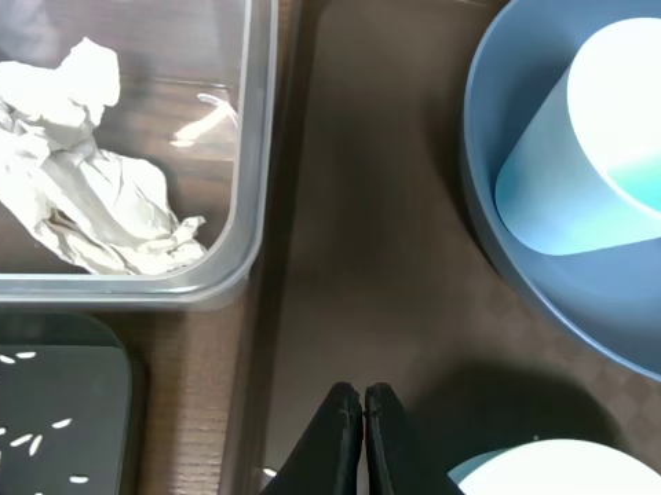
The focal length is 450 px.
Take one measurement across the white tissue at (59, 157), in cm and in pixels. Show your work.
Physical size ≈ 7.3 cm
Edge pixels: (59, 66), (59, 256)
Size in the image = 256 - 66 = 190 px
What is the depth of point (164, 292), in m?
0.101
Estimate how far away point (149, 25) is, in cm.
18.4
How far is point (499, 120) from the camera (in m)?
0.224
